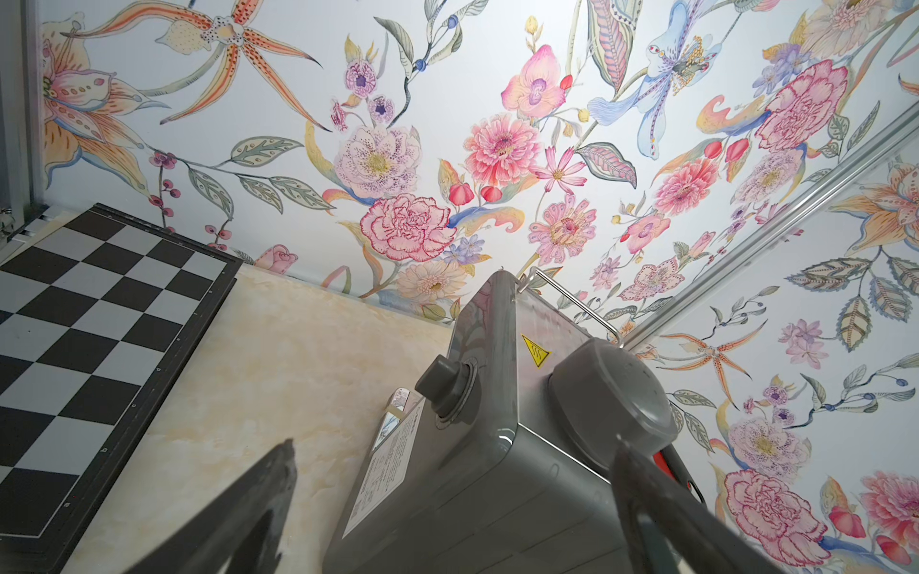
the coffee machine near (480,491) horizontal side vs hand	right
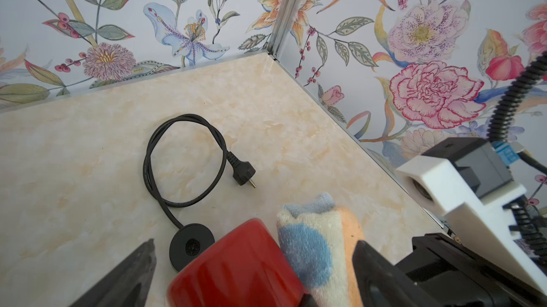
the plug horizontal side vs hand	left
